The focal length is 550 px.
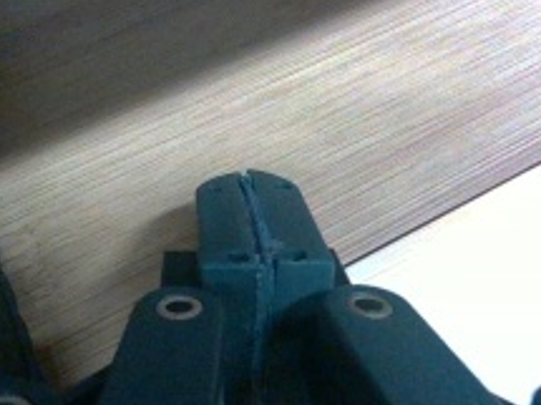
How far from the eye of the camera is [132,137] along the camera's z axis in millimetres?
129

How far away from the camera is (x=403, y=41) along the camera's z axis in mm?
146

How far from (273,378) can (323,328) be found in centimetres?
1.6

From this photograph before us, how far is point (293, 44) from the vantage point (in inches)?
5.68

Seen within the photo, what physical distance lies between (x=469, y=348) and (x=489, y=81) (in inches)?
2.60

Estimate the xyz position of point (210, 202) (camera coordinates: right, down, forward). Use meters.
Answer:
(-0.010, 0.000, 0.092)

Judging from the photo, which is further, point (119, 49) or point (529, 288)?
point (119, 49)

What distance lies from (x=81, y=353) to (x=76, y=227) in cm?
2.8

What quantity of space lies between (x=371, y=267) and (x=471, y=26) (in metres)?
0.074

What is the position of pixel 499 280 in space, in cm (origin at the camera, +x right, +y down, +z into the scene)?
(4.5, 1.6, 11.7)

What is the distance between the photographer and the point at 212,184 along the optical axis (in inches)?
3.83

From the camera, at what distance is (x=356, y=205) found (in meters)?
0.123

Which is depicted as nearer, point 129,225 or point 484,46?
point 129,225

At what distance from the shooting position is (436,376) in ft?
0.198

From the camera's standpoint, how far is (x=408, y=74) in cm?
14.1

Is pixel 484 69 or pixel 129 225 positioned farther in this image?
pixel 484 69

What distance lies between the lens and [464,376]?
0.061 m

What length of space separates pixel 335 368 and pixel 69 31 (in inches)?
4.74

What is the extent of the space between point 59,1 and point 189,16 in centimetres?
3.9

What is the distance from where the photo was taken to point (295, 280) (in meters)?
0.077

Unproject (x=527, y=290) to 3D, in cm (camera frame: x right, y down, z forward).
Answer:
(5.0, 1.8, 11.7)
